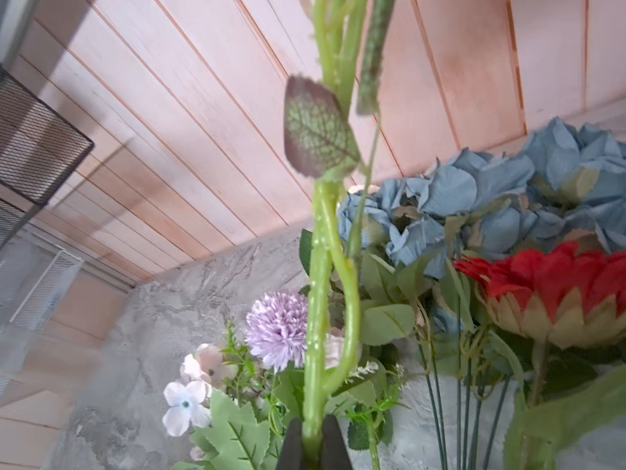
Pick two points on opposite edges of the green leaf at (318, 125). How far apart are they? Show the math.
Real size ≈ 1.5 cm
Opposite edges: (283, 129), (347, 122)
Size in pixels = √((347 − 283)² + (129 − 122)²) = 64 px
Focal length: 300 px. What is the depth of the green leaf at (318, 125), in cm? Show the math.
Distance = focal length × real size ÷ size in pixels = 300 × 1.5 ÷ 64 = 7.0 cm
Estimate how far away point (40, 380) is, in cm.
45.2
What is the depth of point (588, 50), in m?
0.27
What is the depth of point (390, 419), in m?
0.25
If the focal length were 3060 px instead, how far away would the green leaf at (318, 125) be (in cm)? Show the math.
Distance = focal length × real size ÷ size in pixels = 3060 × 1.5 ÷ 64 = 71.7 cm
